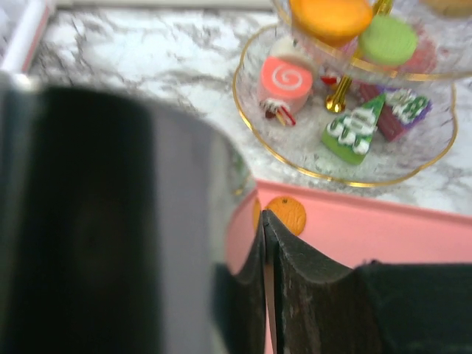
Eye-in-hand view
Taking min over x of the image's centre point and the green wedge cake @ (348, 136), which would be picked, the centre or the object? The centre.
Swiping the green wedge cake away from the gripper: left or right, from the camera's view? Right.
